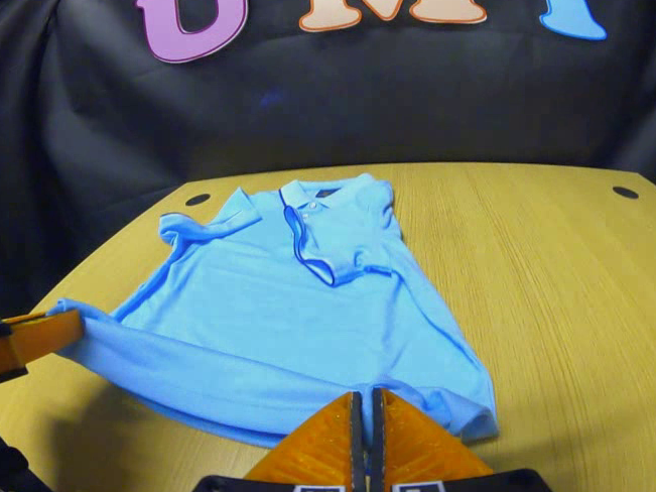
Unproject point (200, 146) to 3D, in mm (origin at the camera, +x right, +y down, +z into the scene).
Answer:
(-292, -253, 656)

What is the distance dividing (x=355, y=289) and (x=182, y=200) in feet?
1.57

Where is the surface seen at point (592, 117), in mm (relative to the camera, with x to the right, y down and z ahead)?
(552, -329, 465)

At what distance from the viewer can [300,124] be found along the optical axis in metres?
0.61

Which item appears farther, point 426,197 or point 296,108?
point 296,108

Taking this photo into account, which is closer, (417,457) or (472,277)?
(417,457)

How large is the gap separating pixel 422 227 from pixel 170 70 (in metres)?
0.65

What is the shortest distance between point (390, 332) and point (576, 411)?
169 mm

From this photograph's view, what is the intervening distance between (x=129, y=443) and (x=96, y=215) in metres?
0.70

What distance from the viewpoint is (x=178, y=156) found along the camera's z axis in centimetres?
67.4

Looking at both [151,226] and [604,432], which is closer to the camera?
[604,432]

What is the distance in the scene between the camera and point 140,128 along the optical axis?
2.041 feet

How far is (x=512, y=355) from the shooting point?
0.20 metres

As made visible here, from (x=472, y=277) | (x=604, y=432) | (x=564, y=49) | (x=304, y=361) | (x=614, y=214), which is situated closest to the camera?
(x=604, y=432)

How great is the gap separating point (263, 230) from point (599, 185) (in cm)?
59.6

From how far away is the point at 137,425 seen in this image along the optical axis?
0.632 feet

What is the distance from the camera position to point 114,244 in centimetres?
50.7

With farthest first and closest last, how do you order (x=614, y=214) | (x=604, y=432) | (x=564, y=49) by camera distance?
(x=564, y=49)
(x=614, y=214)
(x=604, y=432)

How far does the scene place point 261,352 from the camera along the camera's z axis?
0.26 meters

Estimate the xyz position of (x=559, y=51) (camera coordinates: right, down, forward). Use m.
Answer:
(0.451, -0.467, 0.411)

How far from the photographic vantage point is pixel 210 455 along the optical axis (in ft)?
0.56

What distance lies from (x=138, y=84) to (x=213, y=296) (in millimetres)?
622

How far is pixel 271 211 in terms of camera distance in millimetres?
484
